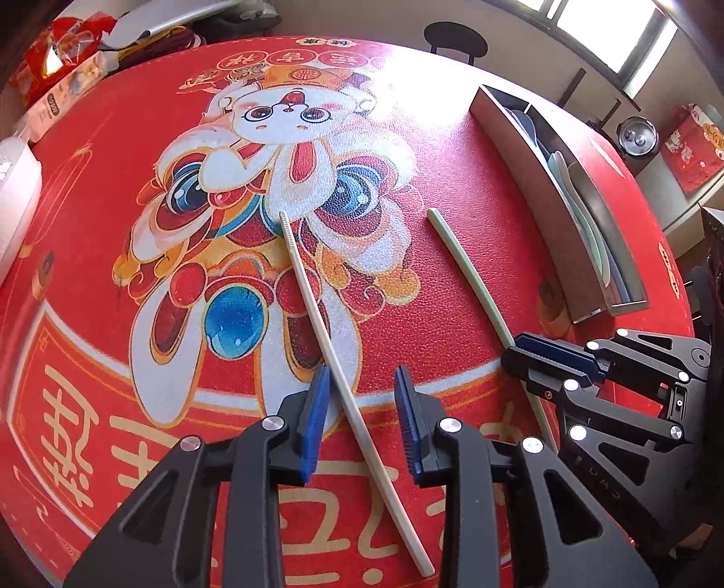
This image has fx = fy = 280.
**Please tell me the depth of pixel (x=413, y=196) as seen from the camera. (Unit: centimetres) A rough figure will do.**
About 18 centimetres

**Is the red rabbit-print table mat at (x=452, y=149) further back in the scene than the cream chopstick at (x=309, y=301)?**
Yes

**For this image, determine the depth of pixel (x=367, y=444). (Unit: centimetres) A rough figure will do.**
About 12 centimetres

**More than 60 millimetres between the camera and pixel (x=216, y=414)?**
Yes

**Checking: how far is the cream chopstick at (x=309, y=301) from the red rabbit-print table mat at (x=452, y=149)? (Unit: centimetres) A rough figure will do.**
About 19 centimetres

